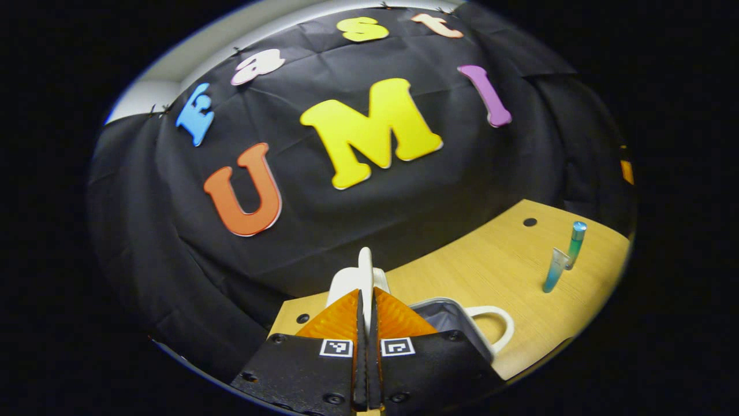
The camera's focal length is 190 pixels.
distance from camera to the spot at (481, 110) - 46.0 centimeters
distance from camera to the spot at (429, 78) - 42.0 centimeters
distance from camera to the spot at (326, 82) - 41.6 centimeters
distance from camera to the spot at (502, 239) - 46.4 centimeters
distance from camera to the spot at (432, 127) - 46.9 centimeters
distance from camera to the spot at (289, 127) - 45.3 centimeters
